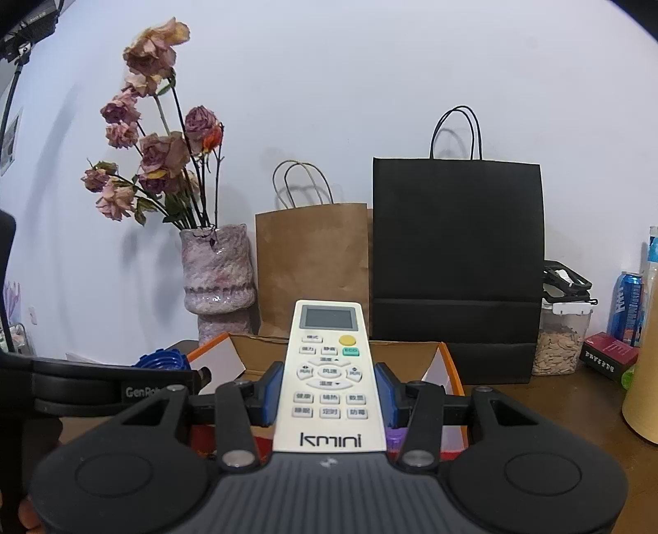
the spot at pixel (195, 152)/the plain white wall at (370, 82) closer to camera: spot at pixel (195, 152)
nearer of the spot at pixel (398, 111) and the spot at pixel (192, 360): spot at pixel (192, 360)
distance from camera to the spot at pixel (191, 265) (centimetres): 47
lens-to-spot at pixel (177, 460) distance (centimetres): 5
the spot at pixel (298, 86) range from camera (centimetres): 49
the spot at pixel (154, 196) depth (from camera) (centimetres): 49
